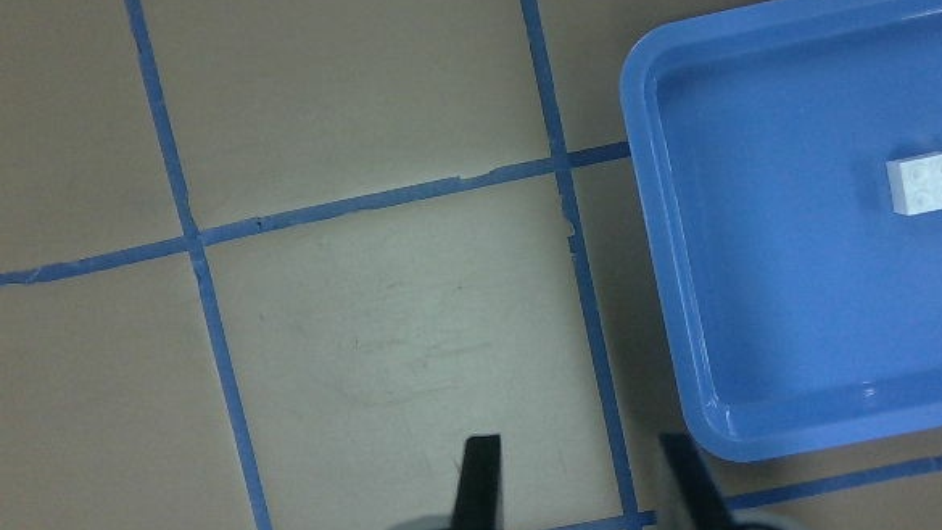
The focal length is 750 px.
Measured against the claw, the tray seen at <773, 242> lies right.
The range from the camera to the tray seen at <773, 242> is 0.46 meters.
